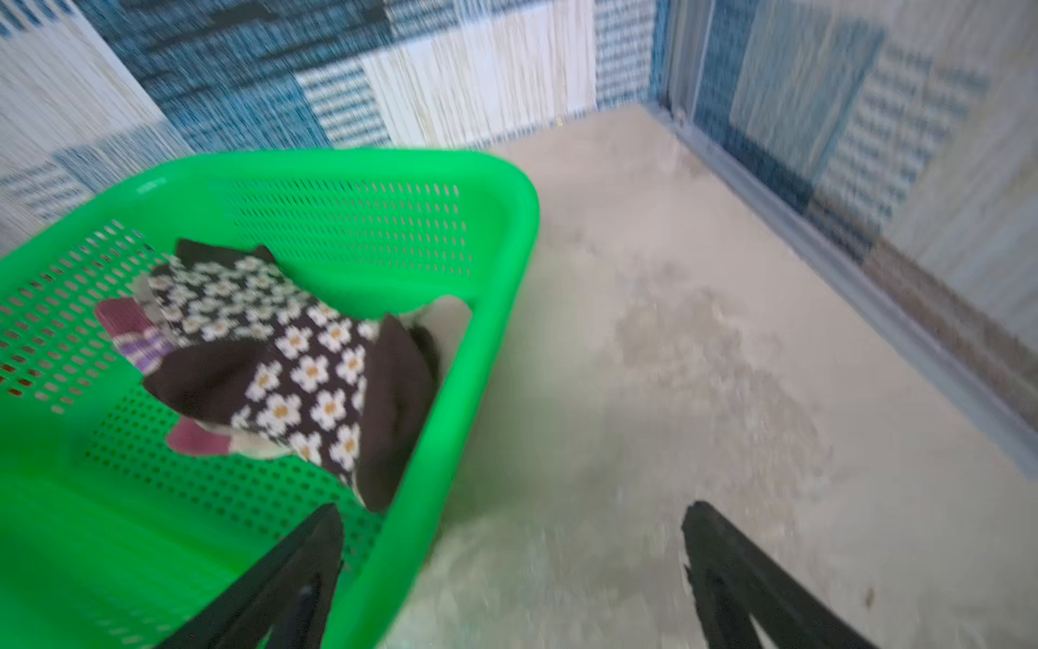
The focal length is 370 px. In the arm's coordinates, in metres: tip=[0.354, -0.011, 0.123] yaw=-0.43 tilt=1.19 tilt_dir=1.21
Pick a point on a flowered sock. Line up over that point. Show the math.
Flowered sock: at (303, 371)
Where the gripper would land: (554, 594)
Offset right in the picture ≈ -0.133 m
Offset up in the picture ≈ 0.093 m
Picture right, in the arm's axes = (cos(yaw), sin(yaw)) = (cos(-0.43), sin(-0.43)) = (0.909, -0.417)
Picture up, in the arm's axes = (-sin(yaw), cos(yaw)) = (0.417, 0.909)
Move = offset right × picture right + offset up × picture up = -0.133 × (0.909, -0.417) + 0.093 × (0.417, 0.909) = (-0.082, 0.140) m
Target = tip + move = (0.354, -0.011) + (-0.082, 0.140) = (0.272, 0.129) m
Distance to move = √((-0.082)² + 0.140²) = 0.162 m
Lined up before moving (within 0.02 m)? 0.162 ≥ 0.02, so no
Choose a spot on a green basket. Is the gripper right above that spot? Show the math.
Green basket: at (493, 314)
Where the gripper would land: (554, 594)
Offset right in the picture ≈ -0.011 m
Offset up in the picture ≈ 0.080 m
Picture right, in the arm's axes = (cos(yaw), sin(yaw)) = (cos(-0.43), sin(-0.43)) = (0.909, -0.417)
Picture up, in the arm's axes = (-sin(yaw), cos(yaw)) = (0.417, 0.909)
Move = offset right × picture right + offset up × picture up = -0.011 × (0.909, -0.417) + 0.080 × (0.417, 0.909) = (0.023, 0.077) m
Target = tip + move = (0.354, -0.011) + (0.023, 0.077) = (0.377, 0.066) m
Distance to move = √(0.023² + 0.077²) = 0.080 m
Lined up (within 0.02 m)? 0.080 ≥ 0.02, so no
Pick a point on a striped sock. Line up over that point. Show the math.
Striped sock: at (134, 331)
Where the gripper would land: (554, 594)
Offset right in the picture ≈ -0.297 m
Offset up in the picture ≈ 0.146 m
Picture right, in the arm's axes = (cos(yaw), sin(yaw)) = (cos(-0.43), sin(-0.43)) = (0.909, -0.417)
Picture up, in the arm's axes = (-sin(yaw), cos(yaw)) = (0.417, 0.909)
Move = offset right × picture right + offset up × picture up = -0.297 × (0.909, -0.417) + 0.146 × (0.417, 0.909) = (-0.209, 0.257) m
Target = tip + move = (0.354, -0.011) + (-0.209, 0.257) = (0.145, 0.246) m
Distance to move = √((-0.209)² + 0.257²) = 0.331 m
Lined up before moving (within 0.02 m)? 0.331 ≥ 0.02, so no
